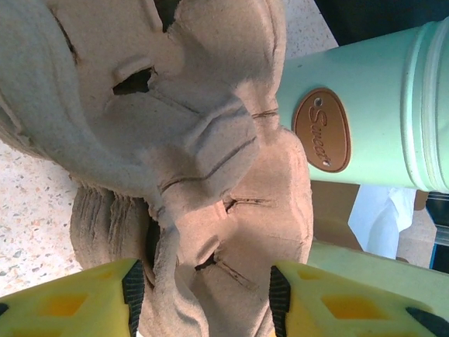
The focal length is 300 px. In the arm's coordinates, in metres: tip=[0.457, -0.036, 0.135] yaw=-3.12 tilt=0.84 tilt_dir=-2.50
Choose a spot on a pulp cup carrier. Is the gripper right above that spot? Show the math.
Pulp cup carrier: pixel (186, 133)
Where the gripper would land: (73, 215)
Offset right in the image: about 0.001 m
Offset up in the image: about 0.044 m
Image right, in the arm's axes = (cos(yaw), sin(yaw)) = (cos(-3.12), sin(-3.12)) = (-1.000, -0.022)
Image up, in the arm's axes = (-sin(yaw), cos(yaw)) = (0.022, -1.000)
Move = offset right * image right + offset up * image up = 0.001 * (-1.000, -0.022) + 0.044 * (0.022, -1.000) = (0.000, -0.044) m
Target = tip + move = (0.457, -0.036) + (0.000, -0.044) = (0.457, -0.080) m
Distance to move = sqrt(0.000^2 + (-0.044)^2) = 0.044 m
Lined up (within 0.02 m)? 0.044 >= 0.02, so no
